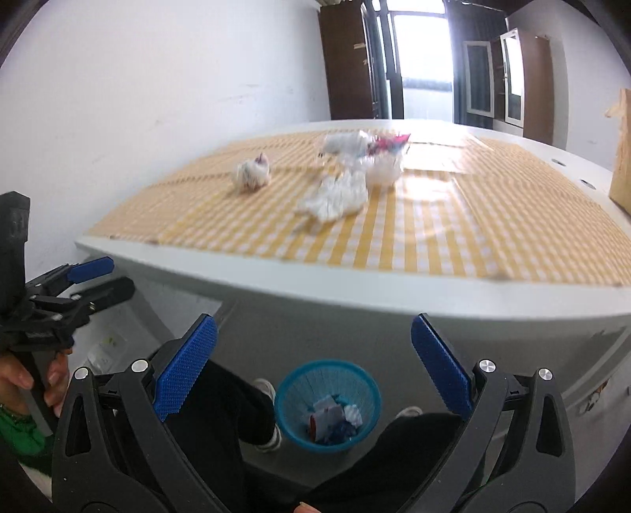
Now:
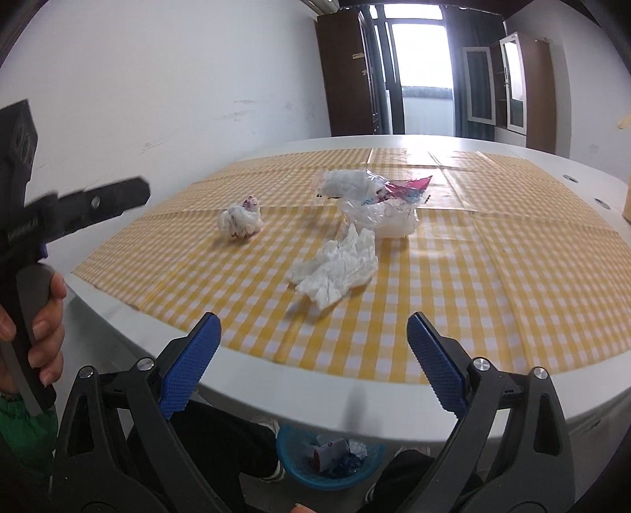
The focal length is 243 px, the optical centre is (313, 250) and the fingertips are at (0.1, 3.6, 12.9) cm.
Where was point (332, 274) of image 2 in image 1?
[331, 197]
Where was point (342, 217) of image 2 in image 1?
[340, 171]
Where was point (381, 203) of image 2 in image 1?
[371, 156]
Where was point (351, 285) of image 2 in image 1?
[346, 209]
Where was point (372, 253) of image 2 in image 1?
[363, 188]
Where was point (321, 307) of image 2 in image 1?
[321, 221]
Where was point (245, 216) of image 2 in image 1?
[257, 169]
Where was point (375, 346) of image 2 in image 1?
[366, 248]
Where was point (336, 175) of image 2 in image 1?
[335, 136]
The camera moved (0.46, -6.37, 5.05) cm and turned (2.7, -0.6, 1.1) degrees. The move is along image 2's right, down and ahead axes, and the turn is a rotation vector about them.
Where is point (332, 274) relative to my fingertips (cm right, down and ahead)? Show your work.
Same point in image 1: (331, 197)
Lens distortion: small
With the camera's turn undone = (331, 197) rotated by (-2.7, 0.6, -1.1) degrees = (332, 208)
Shift in y = 208 - 274 = -66 px
Pixels from centre = 208 - 250 = -42 px
Depth = (focal length × move down - pixels from centre × move ahead) / shift = (243 × (-6.37) - (-42) × 5.05) / (-66) = (-1547.91 - (-212.1)) / (-66) = -1335.81 / (-66) = 20.2 cm
Right of the camera = (x - centre x) × depth / focal length = (332 - 313) × 20.2 / 243 = 1.6 cm
Down from the camera = (y - centre y) × depth / focal length = (274 - 250) × 20.2 / 243 = 2.0 cm
Offset = (right, down, depth) - fingertips = (1.6, 2.0, 20.2) - (0.1, 3.6, 12.9) = (1.5, -1.6, 7.3) cm
Between the fingers? no
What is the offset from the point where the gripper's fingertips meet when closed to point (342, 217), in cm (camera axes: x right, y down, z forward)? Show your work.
Same point in image 1: (340, 171)
Lens distortion: too large to triangulate
Depth ≈ 34.7 cm
Right of the camera ≈ 4.3 cm
Down from the camera ≈ -4.8 cm
Offset = (right, down, depth) - fingertips = (4.3, -4.8, 34.7) - (0.1, 3.6, 12.9) = (4.2, -8.4, 21.8) cm
Between the fingers? no
